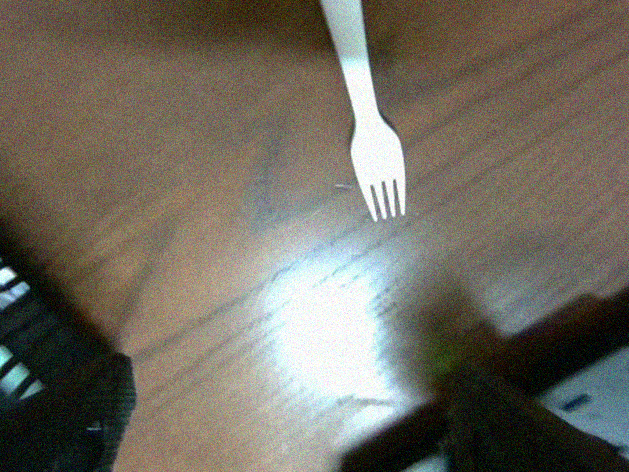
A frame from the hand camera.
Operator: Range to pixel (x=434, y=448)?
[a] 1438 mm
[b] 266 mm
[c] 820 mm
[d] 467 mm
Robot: b
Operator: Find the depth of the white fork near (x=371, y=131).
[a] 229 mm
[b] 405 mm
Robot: a
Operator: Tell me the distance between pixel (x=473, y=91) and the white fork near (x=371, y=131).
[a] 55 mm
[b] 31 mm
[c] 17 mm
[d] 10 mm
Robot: a
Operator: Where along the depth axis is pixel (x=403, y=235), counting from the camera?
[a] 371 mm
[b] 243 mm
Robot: b
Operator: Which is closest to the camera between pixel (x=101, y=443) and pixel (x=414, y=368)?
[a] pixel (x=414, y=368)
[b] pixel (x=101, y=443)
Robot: b
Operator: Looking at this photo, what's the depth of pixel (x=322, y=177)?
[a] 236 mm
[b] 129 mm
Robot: a
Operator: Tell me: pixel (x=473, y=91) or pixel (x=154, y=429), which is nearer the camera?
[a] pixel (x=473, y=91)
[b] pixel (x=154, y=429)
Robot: a
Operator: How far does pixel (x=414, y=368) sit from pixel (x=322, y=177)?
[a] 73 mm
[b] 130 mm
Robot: b
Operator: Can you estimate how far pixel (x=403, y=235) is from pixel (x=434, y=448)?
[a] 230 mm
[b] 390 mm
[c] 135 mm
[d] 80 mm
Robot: c
